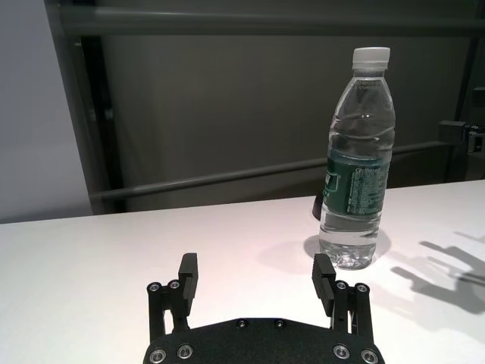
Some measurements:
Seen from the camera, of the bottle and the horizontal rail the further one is the horizontal rail.
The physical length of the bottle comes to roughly 21.9 cm.
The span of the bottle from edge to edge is 5.9 cm.
